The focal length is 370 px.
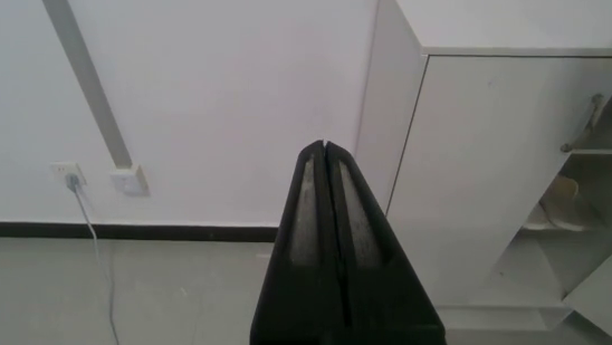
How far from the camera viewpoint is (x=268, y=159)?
3.241ft

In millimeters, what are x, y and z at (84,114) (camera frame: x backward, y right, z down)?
(-877, -546, -143)

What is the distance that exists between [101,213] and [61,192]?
128mm

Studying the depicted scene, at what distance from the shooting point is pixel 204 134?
3.040ft

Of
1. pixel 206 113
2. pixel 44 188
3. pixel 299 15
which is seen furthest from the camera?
pixel 44 188

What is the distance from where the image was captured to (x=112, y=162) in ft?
3.23

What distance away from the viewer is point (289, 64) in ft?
2.60

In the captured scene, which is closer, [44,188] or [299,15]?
[299,15]

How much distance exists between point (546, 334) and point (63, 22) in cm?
147.3

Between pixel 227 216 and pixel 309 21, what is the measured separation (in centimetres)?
66.6

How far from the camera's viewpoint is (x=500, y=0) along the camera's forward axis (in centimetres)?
55.6

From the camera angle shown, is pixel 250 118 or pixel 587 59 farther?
pixel 250 118

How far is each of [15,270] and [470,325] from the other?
1.42 meters

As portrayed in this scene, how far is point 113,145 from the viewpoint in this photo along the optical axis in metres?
0.93

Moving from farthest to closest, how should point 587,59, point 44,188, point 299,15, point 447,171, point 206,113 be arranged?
point 44,188 → point 206,113 → point 299,15 → point 447,171 → point 587,59

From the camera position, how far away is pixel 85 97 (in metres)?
0.83

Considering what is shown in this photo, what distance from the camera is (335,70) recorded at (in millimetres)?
804

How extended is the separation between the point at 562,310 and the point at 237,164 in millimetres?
963

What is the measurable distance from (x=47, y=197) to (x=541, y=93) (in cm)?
127.2

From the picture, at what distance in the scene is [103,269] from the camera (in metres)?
1.15

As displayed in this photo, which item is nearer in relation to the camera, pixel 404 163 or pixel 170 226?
pixel 404 163

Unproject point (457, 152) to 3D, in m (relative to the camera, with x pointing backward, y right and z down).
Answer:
(-0.567, 0.232, -0.031)

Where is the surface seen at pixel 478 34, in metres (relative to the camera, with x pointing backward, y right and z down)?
(-0.471, 0.220, -0.177)
